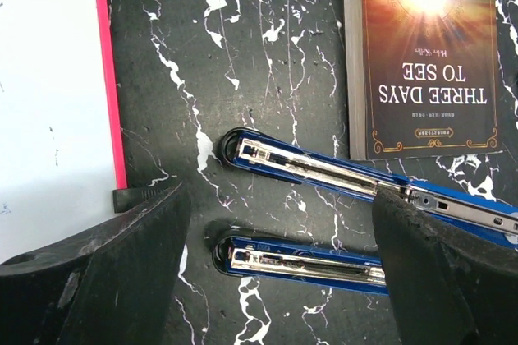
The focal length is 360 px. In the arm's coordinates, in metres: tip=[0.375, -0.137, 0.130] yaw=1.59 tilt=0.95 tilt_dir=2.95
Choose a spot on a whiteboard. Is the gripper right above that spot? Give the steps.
Whiteboard: pixel (33, 172)
Where the gripper would land: (236, 181)
Gap right in the image ≈ -0.107 m
Gap up in the image ≈ 0.008 m
Image right, in the arm's axes = (cos(yaw), sin(yaw)) = (cos(1.59), sin(1.59)) = (-0.019, 1.000)
Image up, in the arm's axes = (-sin(yaw), cos(yaw)) = (-1.000, -0.019)
Move = gap right × image right + gap up × image up = -0.107 × (-0.019, 1.000) + 0.008 × (-1.000, -0.019) = (-0.006, -0.107) m
Goal = tip + move = (0.375, -0.137) + (-0.006, -0.107) = (0.369, -0.244) m
Length of the move = √((-0.006)² + (-0.107)²) = 0.107 m
Lined up (within 0.02 m)? 0.107 ≥ 0.02, so no
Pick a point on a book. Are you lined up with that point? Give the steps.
Book: pixel (419, 0)
Where the gripper would land: (236, 181)
Gap right in the image ≈ 0.144 m
Gap up in the image ≈ 0.146 m
Image right, in the arm's axes = (cos(yaw), sin(yaw)) = (cos(1.59), sin(1.59)) = (-0.019, 1.000)
Image up, in the arm's axes = (-sin(yaw), cos(yaw)) = (-1.000, -0.019)
Move = gap right × image right + gap up × image up = 0.144 × (-0.019, 1.000) + 0.146 × (-1.000, -0.019) = (-0.149, 0.141) m
Goal = tip + move = (0.375, -0.137) + (-0.149, 0.141) = (0.226, 0.004) m
Length of the move = √((-0.149)² + 0.141²) = 0.205 m
Lined up (within 0.02 m)? 0.205 ≥ 0.02, so no
